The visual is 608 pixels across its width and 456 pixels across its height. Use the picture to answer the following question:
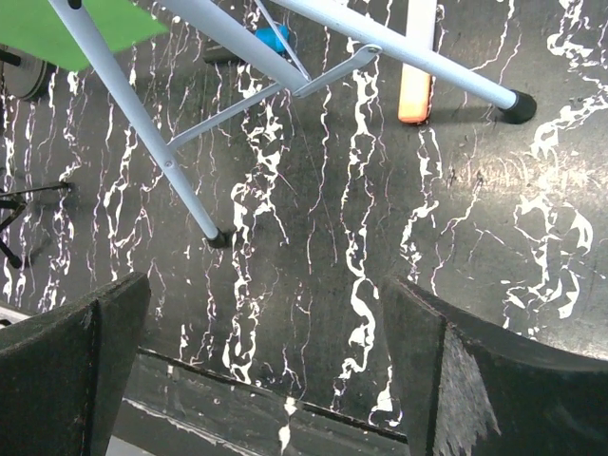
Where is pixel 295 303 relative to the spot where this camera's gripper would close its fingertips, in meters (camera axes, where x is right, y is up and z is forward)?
(0.007, -0.057, 0.267)

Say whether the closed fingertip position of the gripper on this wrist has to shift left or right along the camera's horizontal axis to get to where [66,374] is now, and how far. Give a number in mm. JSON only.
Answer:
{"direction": "left", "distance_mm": 39}

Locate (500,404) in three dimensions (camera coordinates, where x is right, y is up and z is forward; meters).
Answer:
(0.032, -0.029, 0.068)

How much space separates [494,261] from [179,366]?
1.197 ft

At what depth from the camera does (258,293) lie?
43.6 cm

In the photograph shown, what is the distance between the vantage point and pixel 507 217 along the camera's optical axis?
13.18 inches

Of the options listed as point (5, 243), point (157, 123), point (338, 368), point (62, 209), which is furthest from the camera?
point (5, 243)

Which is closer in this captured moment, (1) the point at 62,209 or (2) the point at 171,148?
(2) the point at 171,148

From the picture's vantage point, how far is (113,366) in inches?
4.56

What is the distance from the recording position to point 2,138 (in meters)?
0.665

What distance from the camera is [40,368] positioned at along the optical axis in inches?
3.19

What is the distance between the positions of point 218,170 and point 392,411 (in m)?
0.304

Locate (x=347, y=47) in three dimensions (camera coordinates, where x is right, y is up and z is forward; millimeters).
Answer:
(41, 173, 398)

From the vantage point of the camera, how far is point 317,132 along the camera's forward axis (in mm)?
409

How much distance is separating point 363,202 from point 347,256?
0.052 m

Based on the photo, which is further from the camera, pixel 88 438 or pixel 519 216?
pixel 519 216

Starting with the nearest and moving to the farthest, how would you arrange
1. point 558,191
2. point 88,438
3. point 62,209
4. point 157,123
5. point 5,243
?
point 88,438
point 558,191
point 157,123
point 62,209
point 5,243

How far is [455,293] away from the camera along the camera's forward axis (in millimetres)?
350

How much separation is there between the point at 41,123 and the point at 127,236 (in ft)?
0.867

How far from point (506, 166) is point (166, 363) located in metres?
0.423

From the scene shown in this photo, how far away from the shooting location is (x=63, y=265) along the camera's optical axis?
58.5cm

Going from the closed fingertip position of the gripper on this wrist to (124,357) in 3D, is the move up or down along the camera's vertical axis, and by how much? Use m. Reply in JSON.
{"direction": "down", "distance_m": 0.021}

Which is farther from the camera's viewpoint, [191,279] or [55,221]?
[55,221]

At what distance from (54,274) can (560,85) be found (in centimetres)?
65.4

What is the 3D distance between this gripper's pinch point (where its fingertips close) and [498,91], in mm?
242

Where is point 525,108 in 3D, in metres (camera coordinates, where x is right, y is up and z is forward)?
(0.166, 0.089, 0.315)

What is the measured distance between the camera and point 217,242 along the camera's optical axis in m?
0.446
